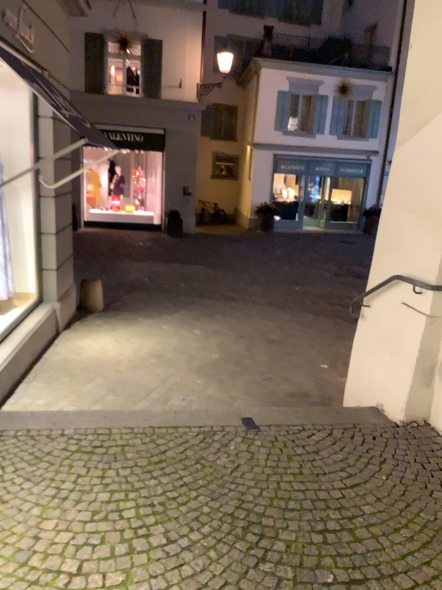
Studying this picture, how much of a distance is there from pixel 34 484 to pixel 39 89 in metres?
2.42

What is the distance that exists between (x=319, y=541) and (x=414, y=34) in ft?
10.2

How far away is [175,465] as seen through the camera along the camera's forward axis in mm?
2441

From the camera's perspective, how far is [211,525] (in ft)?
6.49

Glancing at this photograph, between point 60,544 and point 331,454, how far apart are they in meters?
1.43

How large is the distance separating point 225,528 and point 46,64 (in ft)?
14.4

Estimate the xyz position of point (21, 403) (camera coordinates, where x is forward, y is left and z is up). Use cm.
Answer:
(379, 153, -88)

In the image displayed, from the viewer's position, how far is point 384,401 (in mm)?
3223

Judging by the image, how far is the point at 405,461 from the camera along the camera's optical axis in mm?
2576

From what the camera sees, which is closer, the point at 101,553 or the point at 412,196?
the point at 101,553

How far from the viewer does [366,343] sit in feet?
12.1

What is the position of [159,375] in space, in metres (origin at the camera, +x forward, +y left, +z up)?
(4.60, 0.57, -0.81)

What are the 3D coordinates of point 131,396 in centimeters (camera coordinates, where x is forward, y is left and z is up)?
(413, 74, -90)

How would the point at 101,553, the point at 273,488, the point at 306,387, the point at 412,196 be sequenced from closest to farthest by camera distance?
the point at 101,553, the point at 273,488, the point at 412,196, the point at 306,387

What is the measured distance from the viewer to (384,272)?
3.37m

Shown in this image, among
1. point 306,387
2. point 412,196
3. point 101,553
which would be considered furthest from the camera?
point 306,387

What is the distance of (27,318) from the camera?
15.9 ft

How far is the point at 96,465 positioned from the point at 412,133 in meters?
2.80

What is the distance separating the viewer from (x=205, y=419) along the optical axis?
9.78 ft

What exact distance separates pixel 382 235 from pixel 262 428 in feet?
5.11

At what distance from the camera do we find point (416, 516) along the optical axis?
212 centimetres

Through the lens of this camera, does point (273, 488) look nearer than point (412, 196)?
Yes
